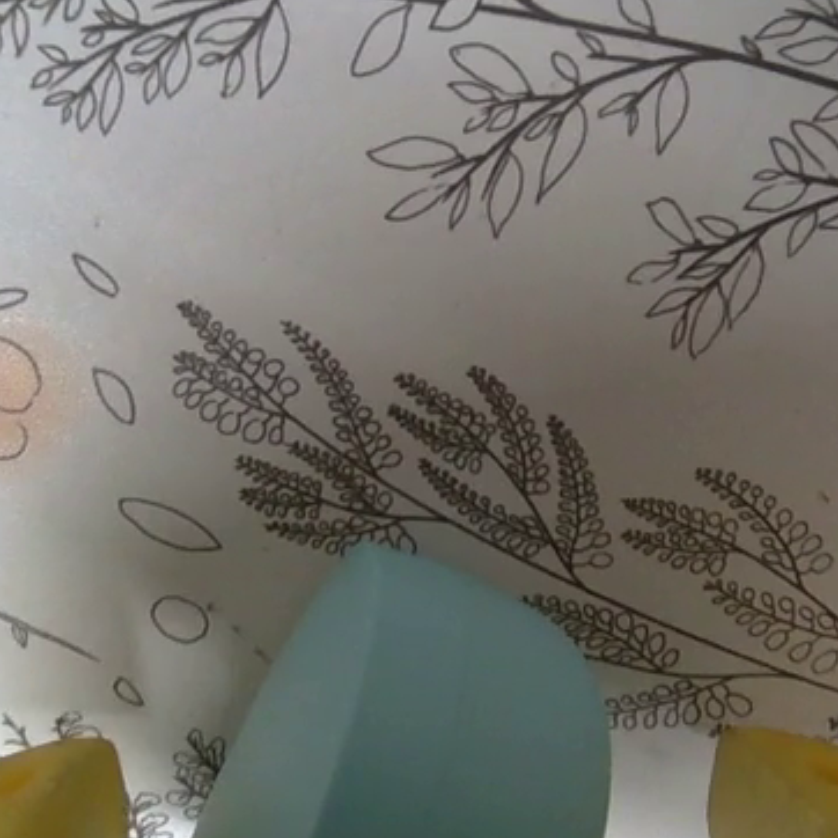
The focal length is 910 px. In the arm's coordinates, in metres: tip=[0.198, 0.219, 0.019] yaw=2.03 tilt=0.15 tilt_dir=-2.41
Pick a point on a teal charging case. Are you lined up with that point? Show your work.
Teal charging case: pixel (406, 792)
Where the gripper would land: (418, 776)
Gap right in the image ≈ 0.000 m
Gap up in the image ≈ 0.014 m
Image right, in the arm's axes = (cos(yaw), sin(yaw)) = (cos(2.03), sin(2.03)) = (-0.443, 0.896)
Image up, in the arm's axes = (-sin(yaw), cos(yaw)) = (-0.896, -0.443)
Move = gap right · image right + gap up · image up = 0.000 · (-0.443, 0.896) + 0.014 · (-0.896, -0.443) = (-0.013, -0.006) m
Target = tip + move = (0.198, 0.219) + (-0.013, -0.006) = (0.185, 0.213) m
Distance to move = √((-0.013)² + (-0.006)²) = 0.014 m
Lined up (within 0.02 m)? 0.014 < 0.02, so yes
